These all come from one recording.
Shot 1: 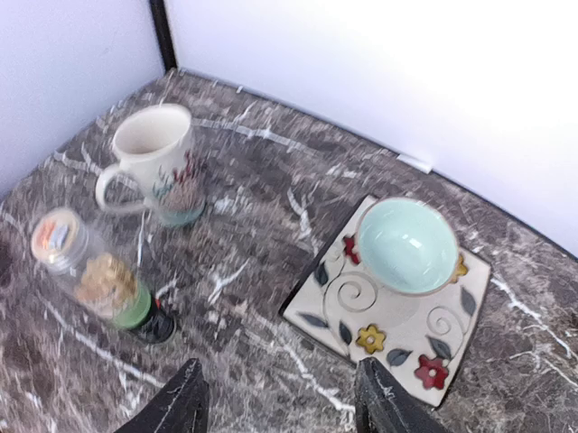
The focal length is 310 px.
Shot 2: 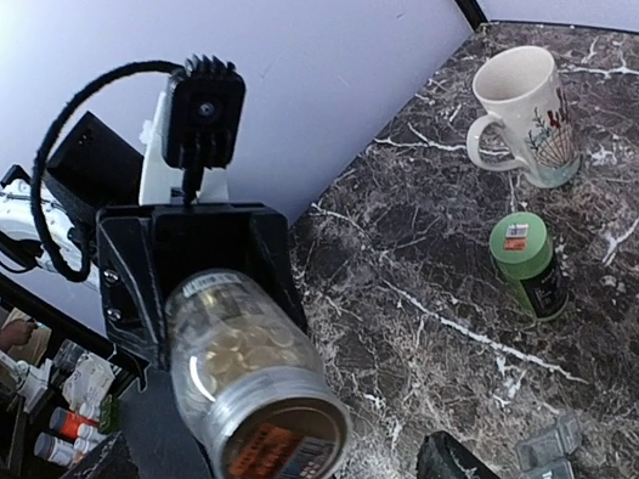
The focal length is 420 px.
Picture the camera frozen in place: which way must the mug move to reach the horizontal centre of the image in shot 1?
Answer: right
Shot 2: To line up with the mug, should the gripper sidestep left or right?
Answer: right
